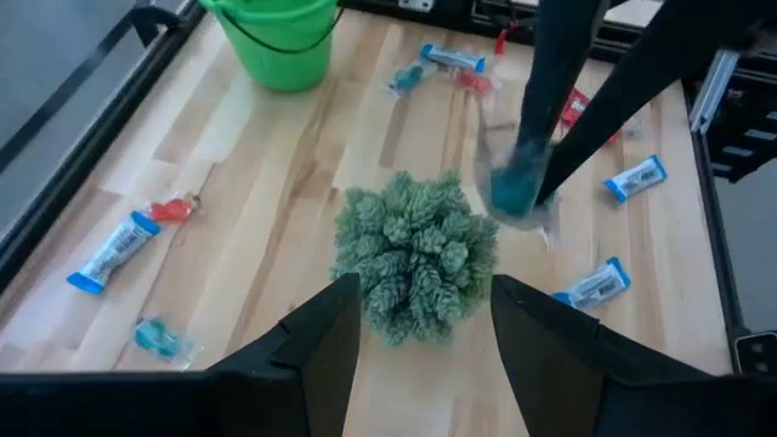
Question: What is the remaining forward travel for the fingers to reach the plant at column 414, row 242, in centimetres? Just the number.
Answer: 17.8

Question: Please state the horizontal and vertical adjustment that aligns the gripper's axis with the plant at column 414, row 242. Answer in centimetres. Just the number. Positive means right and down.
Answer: [0.6, 6.0]

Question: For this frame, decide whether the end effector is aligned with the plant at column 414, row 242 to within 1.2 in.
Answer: no

